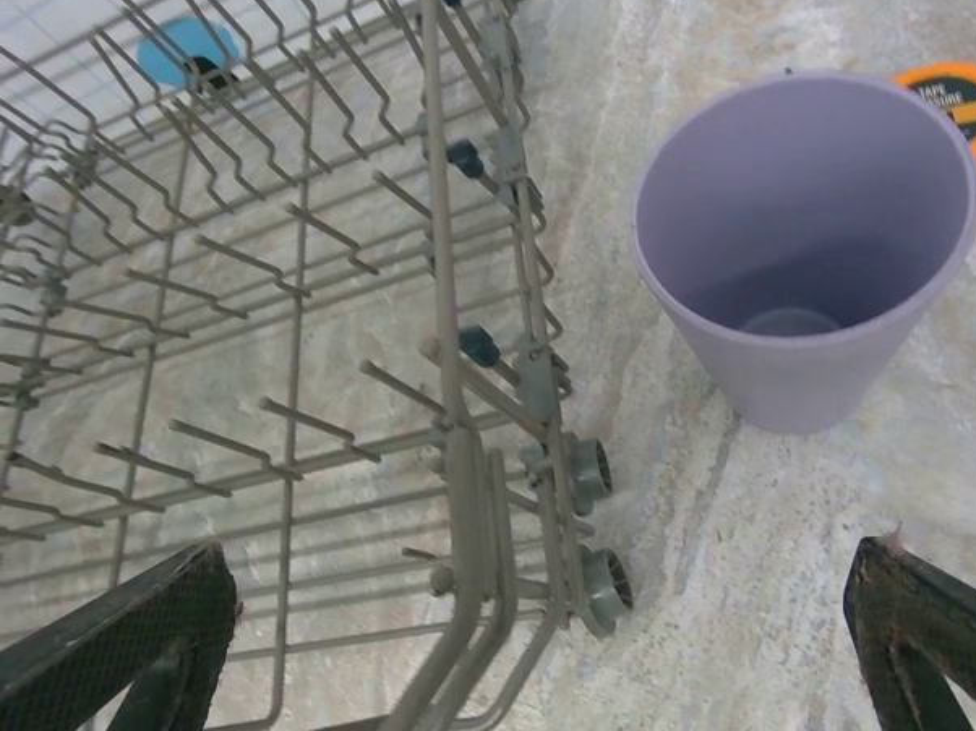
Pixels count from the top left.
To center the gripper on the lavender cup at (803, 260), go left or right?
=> I'd say right.
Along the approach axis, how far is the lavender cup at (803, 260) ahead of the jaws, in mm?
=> About 172 mm, forward only.
